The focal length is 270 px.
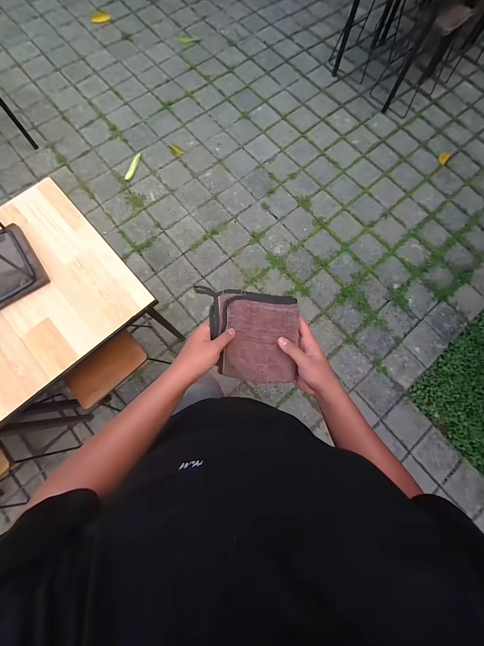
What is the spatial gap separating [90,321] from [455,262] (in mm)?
2126

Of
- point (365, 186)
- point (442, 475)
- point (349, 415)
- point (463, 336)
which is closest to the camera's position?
point (349, 415)

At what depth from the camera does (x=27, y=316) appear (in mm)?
839

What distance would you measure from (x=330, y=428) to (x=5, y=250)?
107.8 cm

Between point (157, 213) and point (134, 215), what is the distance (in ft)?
0.483

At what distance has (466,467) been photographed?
1.471 metres

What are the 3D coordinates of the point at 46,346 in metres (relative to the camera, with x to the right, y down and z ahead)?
(-0.579, 0.068, 0.811)

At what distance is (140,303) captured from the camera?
837 millimetres

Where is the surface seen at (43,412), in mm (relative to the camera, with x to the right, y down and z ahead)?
(-1021, 454, 1414)

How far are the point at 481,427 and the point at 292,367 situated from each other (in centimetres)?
171.0

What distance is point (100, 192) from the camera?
1.835 metres

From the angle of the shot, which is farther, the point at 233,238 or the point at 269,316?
the point at 233,238

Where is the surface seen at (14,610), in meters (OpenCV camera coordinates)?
(-0.129, 0.162, 0.160)

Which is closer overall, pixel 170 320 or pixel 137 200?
pixel 170 320

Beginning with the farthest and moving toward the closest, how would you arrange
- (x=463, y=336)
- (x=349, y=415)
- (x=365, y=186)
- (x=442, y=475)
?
1. (x=365, y=186)
2. (x=463, y=336)
3. (x=442, y=475)
4. (x=349, y=415)

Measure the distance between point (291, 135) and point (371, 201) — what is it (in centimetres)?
80.4

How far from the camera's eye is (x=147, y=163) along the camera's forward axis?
6.272ft

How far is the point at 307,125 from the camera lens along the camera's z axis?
202.0 centimetres

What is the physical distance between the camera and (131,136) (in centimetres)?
199.5

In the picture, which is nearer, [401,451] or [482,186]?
[401,451]

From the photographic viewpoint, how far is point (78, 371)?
0.954 meters

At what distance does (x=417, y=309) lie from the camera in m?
1.673

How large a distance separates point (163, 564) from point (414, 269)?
2.028 meters
